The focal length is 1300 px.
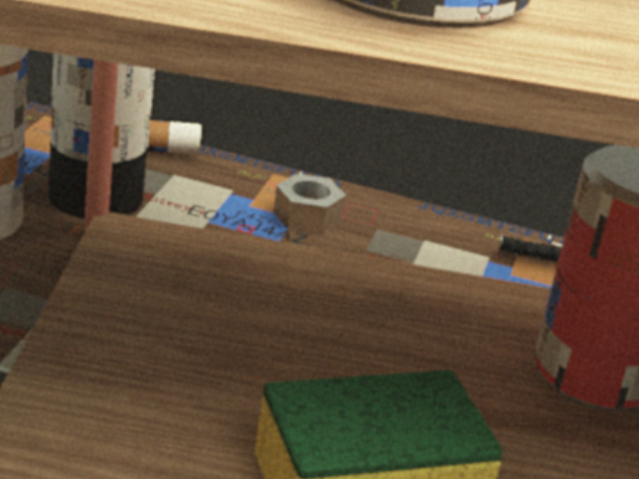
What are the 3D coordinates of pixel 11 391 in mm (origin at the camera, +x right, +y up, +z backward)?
(-146, -72, -612)

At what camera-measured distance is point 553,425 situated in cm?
64.9

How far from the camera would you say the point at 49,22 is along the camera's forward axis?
423mm

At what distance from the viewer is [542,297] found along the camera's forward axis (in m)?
0.753

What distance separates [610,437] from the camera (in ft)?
2.123

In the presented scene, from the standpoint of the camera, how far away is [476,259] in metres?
0.815

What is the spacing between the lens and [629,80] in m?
0.430

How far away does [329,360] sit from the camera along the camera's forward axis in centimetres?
67.0

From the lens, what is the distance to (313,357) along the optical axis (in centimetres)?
67.0

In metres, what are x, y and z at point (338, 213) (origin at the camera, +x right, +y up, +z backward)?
(0.012, 0.016, -0.823)

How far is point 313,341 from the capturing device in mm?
683

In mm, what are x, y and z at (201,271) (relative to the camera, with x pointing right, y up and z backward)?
(-66, -18, -727)
